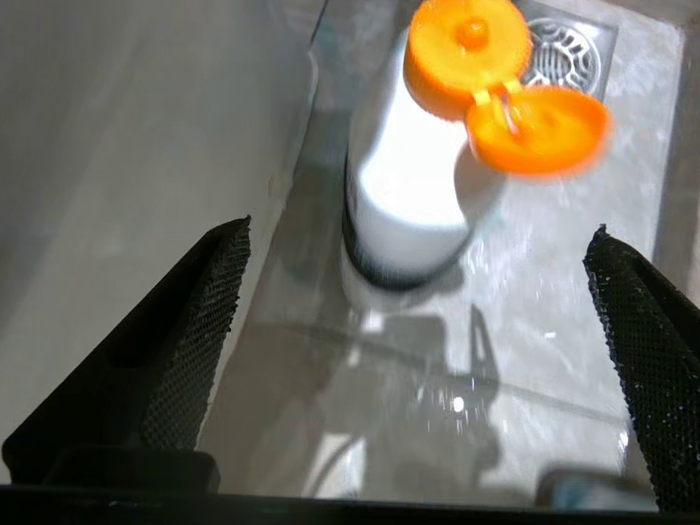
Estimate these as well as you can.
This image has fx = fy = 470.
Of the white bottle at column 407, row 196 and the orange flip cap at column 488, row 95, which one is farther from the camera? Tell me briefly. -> Farther: the white bottle
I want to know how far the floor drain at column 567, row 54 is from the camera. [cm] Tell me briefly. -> Approximately 41.0 cm.
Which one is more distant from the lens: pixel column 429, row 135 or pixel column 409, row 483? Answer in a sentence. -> I'd go with pixel column 409, row 483.
